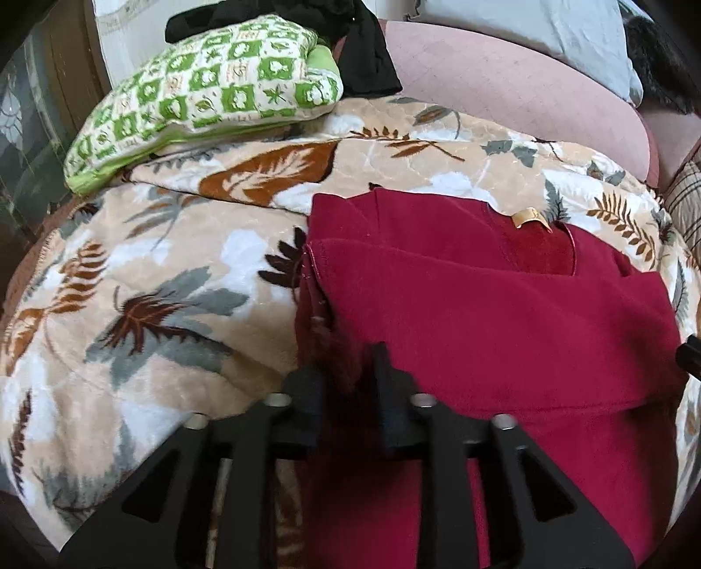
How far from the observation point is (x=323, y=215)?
161 millimetres

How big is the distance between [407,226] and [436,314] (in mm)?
85

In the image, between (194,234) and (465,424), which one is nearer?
(465,424)

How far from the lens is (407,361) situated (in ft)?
0.41

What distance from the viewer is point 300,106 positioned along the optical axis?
0.28 metres

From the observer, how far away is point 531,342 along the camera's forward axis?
0.14 m

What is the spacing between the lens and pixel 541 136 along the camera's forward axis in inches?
12.57

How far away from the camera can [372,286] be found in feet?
0.46

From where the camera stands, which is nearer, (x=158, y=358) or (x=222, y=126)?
(x=158, y=358)

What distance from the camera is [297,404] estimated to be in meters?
0.08

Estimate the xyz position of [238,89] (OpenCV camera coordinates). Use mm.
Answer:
(-133, -242, 245)

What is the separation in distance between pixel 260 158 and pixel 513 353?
12.21 inches

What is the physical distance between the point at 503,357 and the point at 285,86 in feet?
1.12

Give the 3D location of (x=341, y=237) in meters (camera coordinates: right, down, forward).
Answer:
(-0.003, -0.028, 0.154)

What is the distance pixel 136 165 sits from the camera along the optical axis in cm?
30.7

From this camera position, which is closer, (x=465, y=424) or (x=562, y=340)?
(x=465, y=424)

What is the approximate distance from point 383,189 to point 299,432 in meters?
0.19

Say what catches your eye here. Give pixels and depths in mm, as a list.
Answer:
- partly folded red shirt [504,315]: 146 mm
- leaf-print blanket [145,272]: 205 mm
